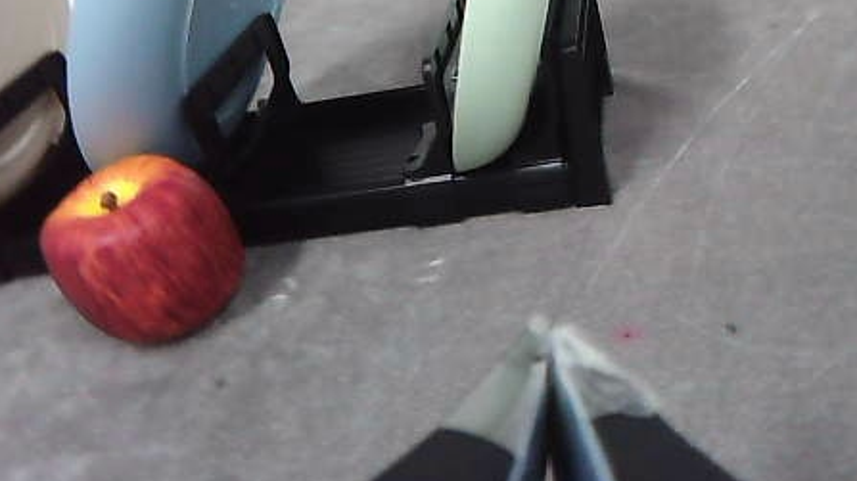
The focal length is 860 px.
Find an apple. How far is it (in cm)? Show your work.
Position in the image: (142, 246)
Endpoints: (83, 181), (209, 320)
Apparent size = sqrt((209 - 83)^2 + (320 - 181)^2) = 188 px
True size: about 7.6 cm
Depth = focal length * true size / apparent size = 860 * 7.6 / 188 = 34.8 cm
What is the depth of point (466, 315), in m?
0.338
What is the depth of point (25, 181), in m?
0.462
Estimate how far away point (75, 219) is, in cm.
33.3
